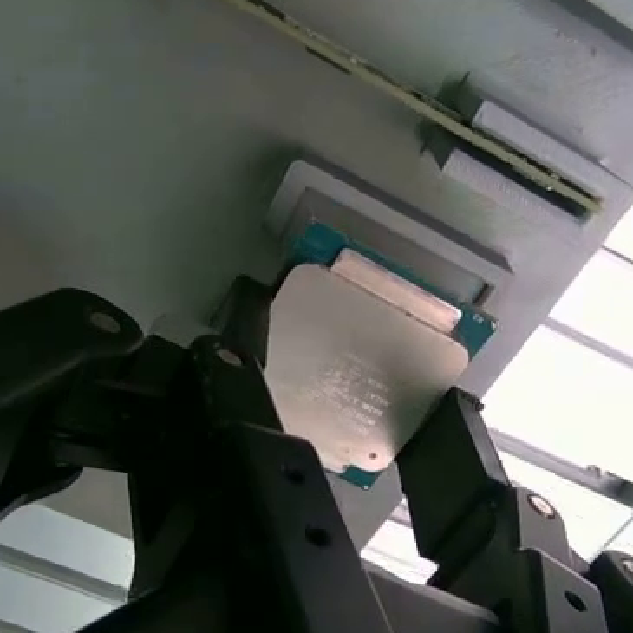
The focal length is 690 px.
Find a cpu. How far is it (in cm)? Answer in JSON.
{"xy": [366, 359], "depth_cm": 14.2}
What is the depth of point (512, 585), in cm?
9.8
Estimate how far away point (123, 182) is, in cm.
16.1
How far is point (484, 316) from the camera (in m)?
0.14
